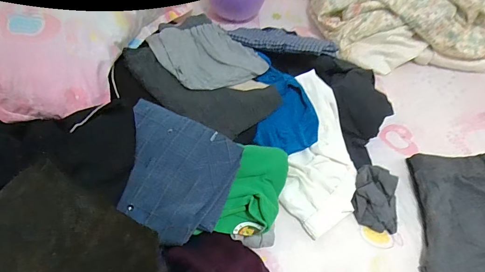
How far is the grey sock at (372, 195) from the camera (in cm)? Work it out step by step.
Opposite edges: (375, 165), (376, 231)
Physical span ≈ 15.0 cm
Apparent span = √((376 − 375)² + (231 − 165)²) = 66 px
Focal length ≈ 320 px
Depth = focal length × physical span ÷ apparent span = 320 × 15.0 ÷ 66 = 72.7 cm
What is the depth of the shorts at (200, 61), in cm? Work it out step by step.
Opposite edges: (146, 40), (268, 68)
Physical span ≈ 29.7 cm
Apparent span = √((268 − 146)² + (68 − 40)²) = 125 px
Depth = focal length × physical span ÷ apparent span = 320 × 29.7 ÷ 125 = 76.0 cm
